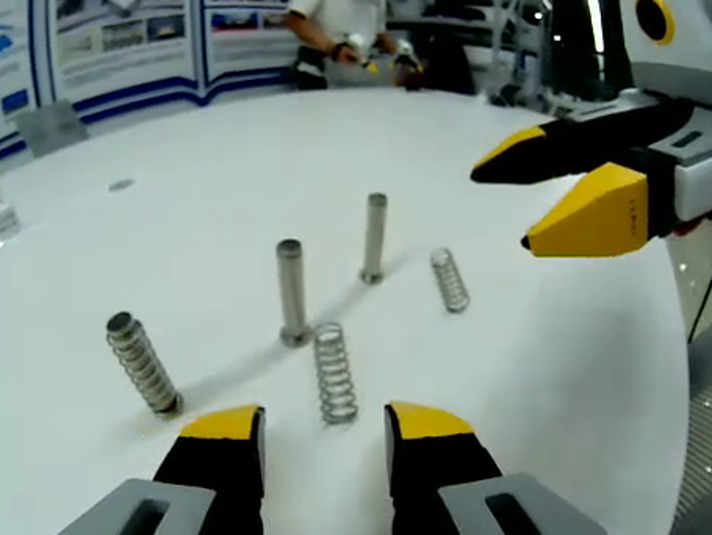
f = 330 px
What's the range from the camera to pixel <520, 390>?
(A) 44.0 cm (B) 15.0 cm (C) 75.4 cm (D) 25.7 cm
(B)
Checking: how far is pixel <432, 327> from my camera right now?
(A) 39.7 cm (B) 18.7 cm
(B)
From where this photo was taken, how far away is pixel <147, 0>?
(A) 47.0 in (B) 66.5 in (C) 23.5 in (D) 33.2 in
(A)
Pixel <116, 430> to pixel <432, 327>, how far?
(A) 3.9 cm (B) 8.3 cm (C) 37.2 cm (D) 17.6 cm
(D)
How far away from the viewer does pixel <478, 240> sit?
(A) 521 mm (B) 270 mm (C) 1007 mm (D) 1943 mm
(B)
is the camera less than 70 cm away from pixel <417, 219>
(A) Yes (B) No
(A)
